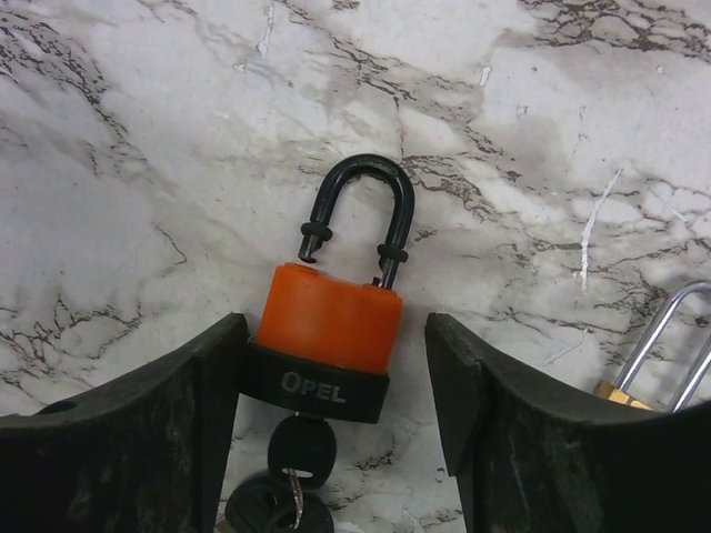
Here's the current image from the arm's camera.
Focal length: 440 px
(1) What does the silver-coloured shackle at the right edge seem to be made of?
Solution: Shiny metal
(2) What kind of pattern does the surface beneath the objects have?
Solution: A white and grey marble pattern
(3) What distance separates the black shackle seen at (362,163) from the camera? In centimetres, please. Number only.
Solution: 14.4
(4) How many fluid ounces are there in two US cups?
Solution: Two US cups hold 16 US fluid ounces.
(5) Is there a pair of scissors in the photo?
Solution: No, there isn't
